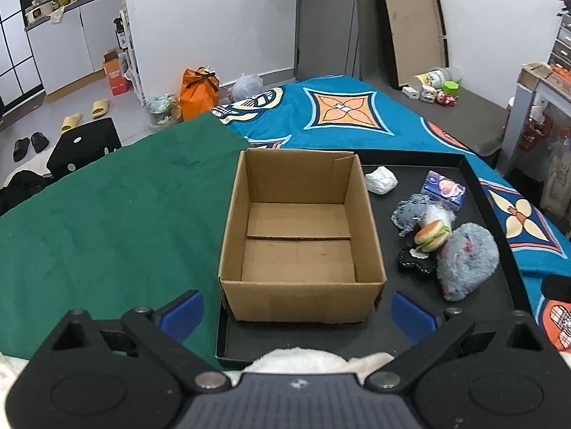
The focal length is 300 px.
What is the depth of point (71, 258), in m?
0.384
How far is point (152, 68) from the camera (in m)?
1.318
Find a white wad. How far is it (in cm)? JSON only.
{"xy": [381, 179], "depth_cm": 45.6}
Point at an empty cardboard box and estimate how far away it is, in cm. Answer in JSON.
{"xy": [302, 235], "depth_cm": 40.3}
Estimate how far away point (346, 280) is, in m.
0.358
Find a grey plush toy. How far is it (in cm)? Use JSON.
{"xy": [465, 261], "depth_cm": 32.6}
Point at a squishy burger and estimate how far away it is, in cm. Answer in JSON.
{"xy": [431, 233], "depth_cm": 35.4}
